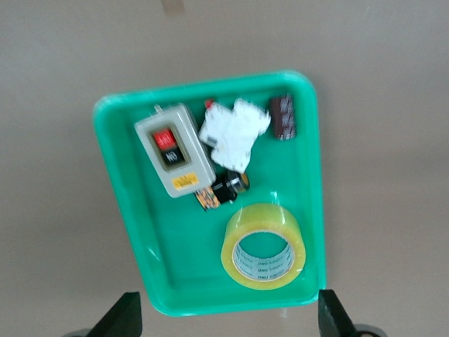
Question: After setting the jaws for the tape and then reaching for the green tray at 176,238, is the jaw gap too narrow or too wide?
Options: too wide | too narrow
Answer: too narrow

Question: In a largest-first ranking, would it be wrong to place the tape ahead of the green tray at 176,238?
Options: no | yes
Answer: yes

